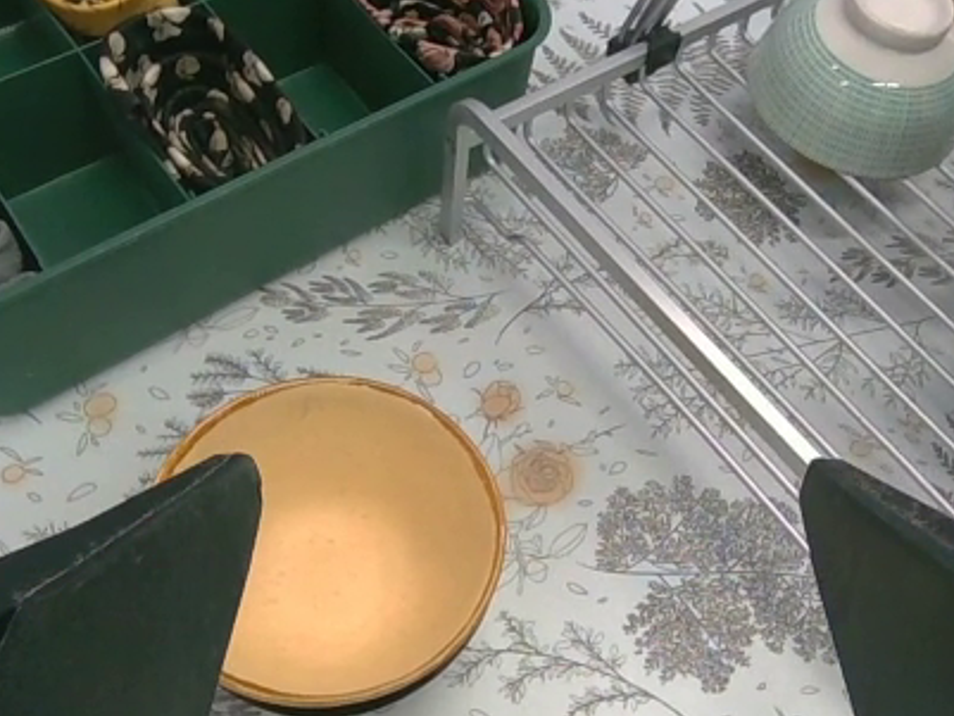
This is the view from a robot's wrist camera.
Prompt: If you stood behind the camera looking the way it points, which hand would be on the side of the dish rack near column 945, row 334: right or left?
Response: right

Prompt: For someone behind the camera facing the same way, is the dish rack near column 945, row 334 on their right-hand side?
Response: yes

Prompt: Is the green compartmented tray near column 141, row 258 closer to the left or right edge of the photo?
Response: left

